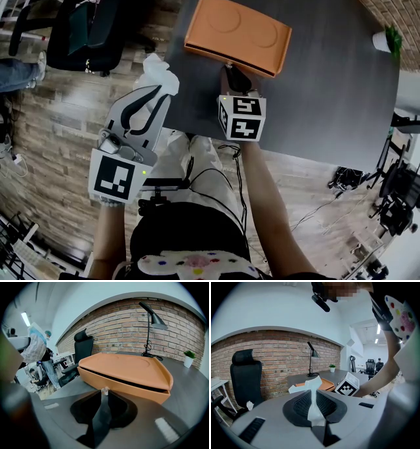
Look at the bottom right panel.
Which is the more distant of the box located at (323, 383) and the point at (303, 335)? point at (303, 335)
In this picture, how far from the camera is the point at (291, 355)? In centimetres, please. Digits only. 69.5
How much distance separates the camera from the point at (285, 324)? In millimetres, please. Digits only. 474
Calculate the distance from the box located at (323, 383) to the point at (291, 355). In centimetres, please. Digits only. 61.0
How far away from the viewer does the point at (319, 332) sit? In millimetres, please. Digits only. 774
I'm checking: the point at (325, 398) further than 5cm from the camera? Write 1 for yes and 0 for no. 1
